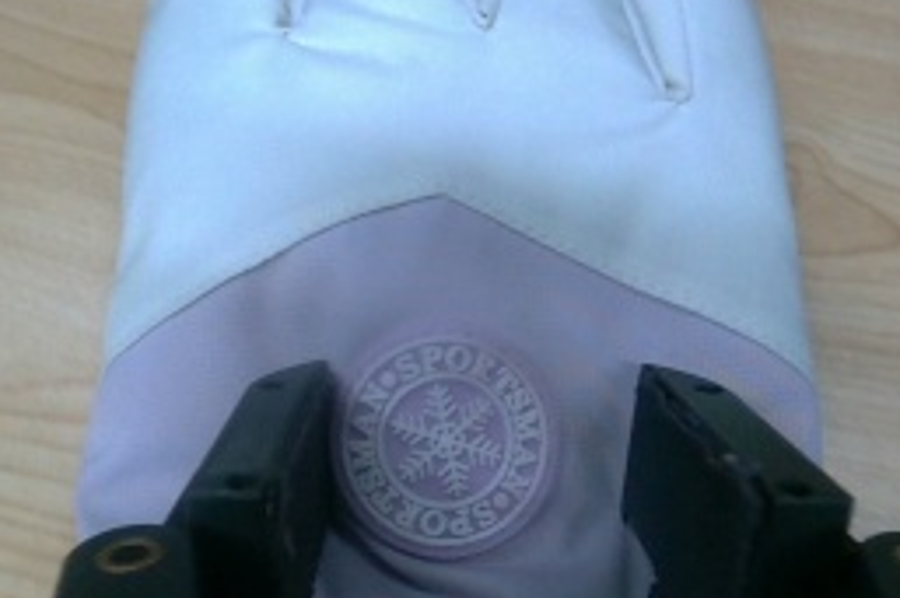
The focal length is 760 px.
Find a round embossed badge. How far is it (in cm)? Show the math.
Location: (446, 421)
Opposite edges: (444, 337), (444, 557)
Size in the image = 557 - 337 = 220 px
Physical size: about 2.6 cm
Depth = focal length * physical size / size in the image = 760 * 2.6 / 220 = 9.0 cm
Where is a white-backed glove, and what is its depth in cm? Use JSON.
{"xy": [460, 194], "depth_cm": 10.5}
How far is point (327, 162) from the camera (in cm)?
10.8
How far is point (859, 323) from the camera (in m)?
0.135
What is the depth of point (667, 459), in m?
0.083
